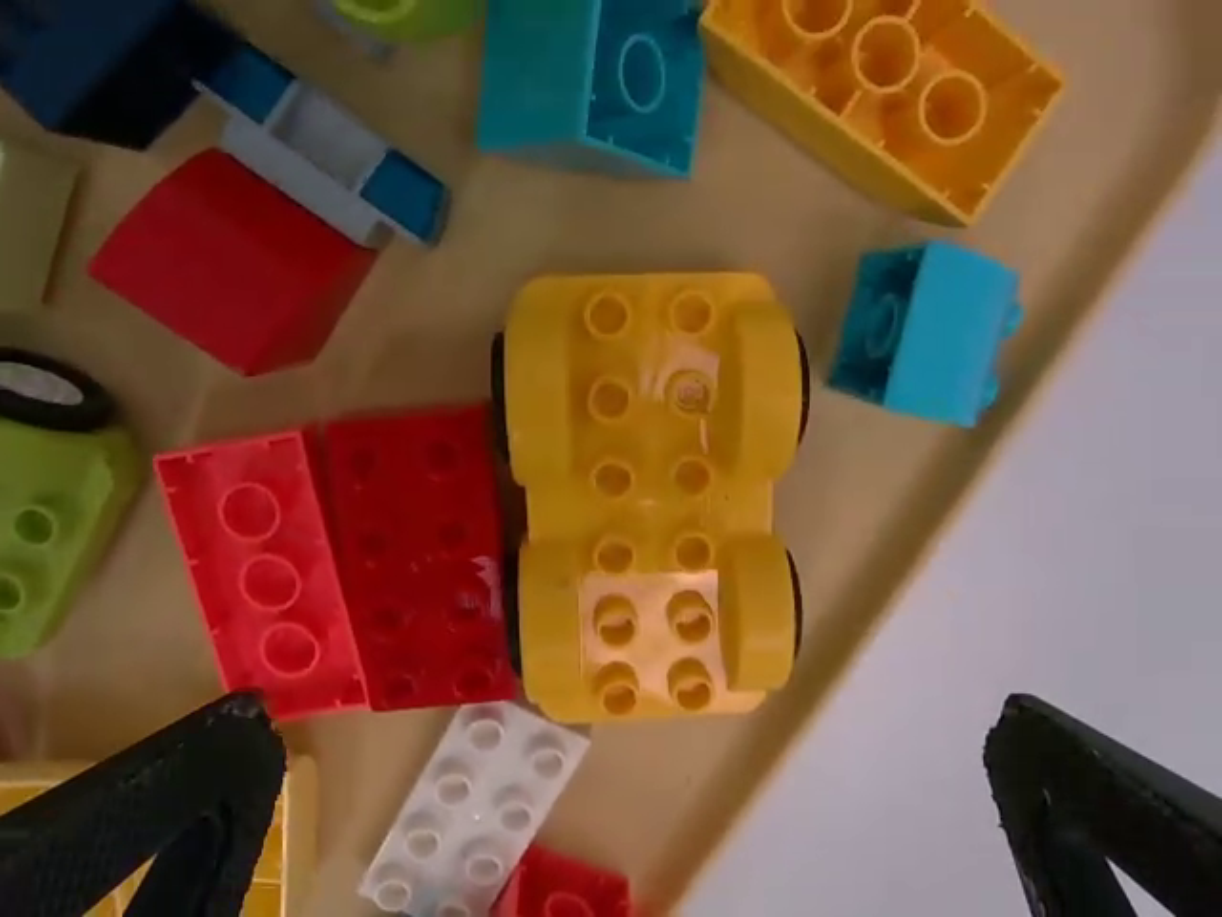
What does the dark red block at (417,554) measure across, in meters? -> 0.034 m.
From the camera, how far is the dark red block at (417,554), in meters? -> 0.154 m.
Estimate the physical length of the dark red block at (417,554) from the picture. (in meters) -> 0.064 m.
